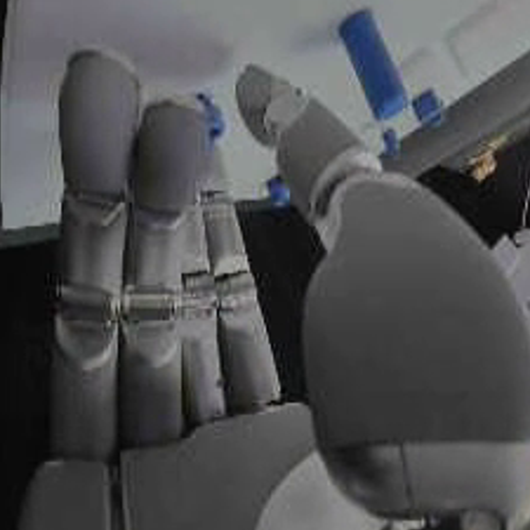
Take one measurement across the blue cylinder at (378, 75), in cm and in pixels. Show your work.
Actual span ≈ 4.0 cm
Opposite edges: (353, 16), (395, 115)
Span in pixels = sqrt((395 - 353)^2 + (115 - 16)^2) = 108 px
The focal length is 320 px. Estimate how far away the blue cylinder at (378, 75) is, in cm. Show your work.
Distance = focal length * actual span / span in pixels = 320 * 4.0 / 108 = 11.9 cm
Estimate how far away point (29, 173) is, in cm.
13.0
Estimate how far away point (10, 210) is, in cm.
14.5
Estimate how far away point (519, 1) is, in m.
0.163
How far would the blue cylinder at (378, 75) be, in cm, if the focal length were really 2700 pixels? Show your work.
Distance = focal length * actual span / span in pixels = 2700 * 4.0 / 108 = 100.0 cm
